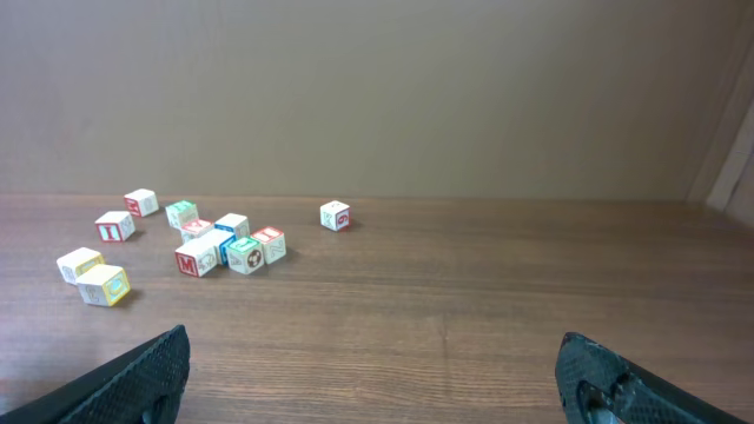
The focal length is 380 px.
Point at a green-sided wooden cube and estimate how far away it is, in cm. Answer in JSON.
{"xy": [244, 249], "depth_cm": 42.9}
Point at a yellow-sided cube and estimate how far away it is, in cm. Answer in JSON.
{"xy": [103, 282], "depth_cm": 37.5}
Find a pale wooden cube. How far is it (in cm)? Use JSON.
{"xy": [77, 263], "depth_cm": 40.5}
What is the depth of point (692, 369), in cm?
31.8
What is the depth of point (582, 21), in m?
0.528
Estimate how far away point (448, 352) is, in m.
0.333
